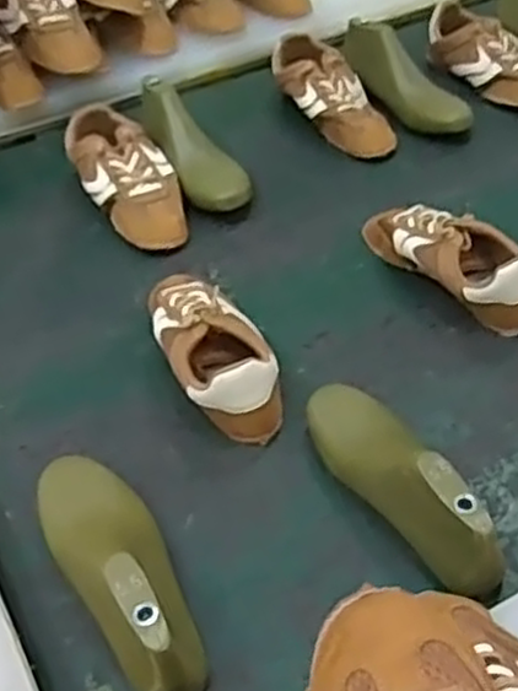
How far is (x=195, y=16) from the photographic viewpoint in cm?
121.2

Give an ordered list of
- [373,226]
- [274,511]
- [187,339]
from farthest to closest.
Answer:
1. [373,226]
2. [187,339]
3. [274,511]

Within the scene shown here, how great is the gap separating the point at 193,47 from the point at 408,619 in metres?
1.005

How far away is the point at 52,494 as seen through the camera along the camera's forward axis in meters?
0.682

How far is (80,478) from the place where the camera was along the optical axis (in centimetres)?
69.1

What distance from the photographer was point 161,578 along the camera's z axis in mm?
617

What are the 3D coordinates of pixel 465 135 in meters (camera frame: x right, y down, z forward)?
(0.253, -0.253, 1.058)

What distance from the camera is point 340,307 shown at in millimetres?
860

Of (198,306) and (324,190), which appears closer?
(198,306)

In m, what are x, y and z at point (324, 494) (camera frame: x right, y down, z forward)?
(0.054, 0.121, 0.688)

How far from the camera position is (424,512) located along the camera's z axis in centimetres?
60.5

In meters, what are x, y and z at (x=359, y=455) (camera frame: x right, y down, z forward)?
(0.077, 0.085, 0.652)

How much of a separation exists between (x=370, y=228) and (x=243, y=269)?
0.455 ft

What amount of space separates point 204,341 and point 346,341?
138 millimetres

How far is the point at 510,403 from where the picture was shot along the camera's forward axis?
73.8cm

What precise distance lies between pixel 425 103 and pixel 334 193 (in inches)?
6.84

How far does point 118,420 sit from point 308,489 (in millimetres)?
193

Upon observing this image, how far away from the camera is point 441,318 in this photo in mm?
830

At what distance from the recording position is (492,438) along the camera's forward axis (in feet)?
2.344

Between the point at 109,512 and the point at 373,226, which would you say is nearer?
the point at 109,512

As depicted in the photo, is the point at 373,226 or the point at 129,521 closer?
the point at 129,521

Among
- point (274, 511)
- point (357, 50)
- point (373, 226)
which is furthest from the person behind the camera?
point (357, 50)

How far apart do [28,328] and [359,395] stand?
361 mm
